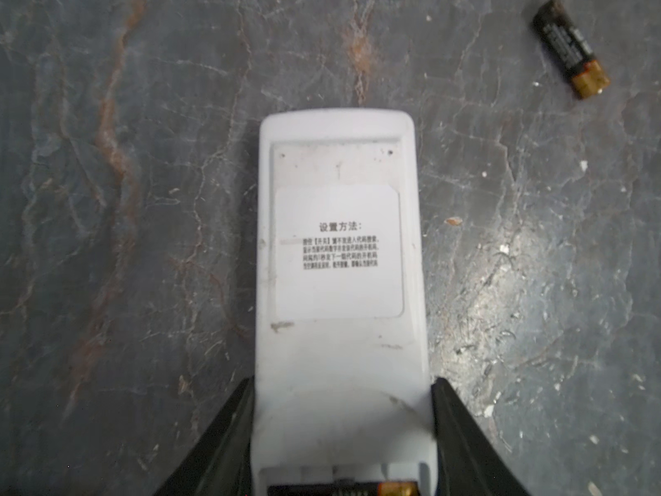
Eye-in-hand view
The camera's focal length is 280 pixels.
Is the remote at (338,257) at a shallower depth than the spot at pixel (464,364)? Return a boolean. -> True
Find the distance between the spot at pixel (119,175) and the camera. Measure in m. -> I'd estimate 0.120 metres.
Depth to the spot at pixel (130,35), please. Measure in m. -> About 0.122 metres.
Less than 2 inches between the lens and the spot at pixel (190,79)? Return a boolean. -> False
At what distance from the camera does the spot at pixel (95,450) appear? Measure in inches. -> About 4.6 inches.
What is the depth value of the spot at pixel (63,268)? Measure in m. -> The spot at pixel (63,268) sits about 0.119 metres away.
